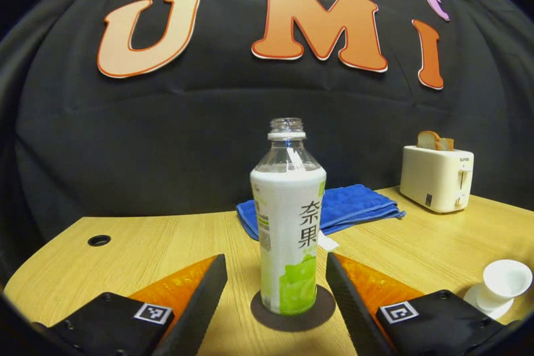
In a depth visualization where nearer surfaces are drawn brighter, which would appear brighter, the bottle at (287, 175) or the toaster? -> the bottle
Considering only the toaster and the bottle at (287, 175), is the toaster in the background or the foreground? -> the background
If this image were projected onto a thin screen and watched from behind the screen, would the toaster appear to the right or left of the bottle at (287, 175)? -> left
